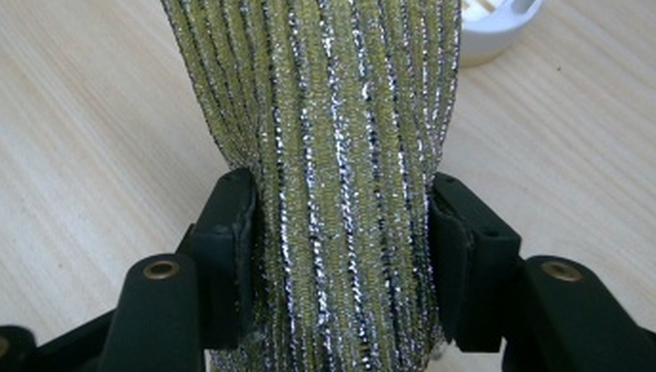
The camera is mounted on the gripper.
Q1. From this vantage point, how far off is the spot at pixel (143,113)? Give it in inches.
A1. 7.4 in

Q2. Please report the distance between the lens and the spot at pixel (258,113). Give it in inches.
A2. 3.2 in

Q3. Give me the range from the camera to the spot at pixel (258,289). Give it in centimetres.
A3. 8.1 cm

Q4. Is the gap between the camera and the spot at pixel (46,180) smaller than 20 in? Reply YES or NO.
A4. YES

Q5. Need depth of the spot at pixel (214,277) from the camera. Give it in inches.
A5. 2.9 in

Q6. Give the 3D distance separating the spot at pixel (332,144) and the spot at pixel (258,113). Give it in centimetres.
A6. 1.6 cm

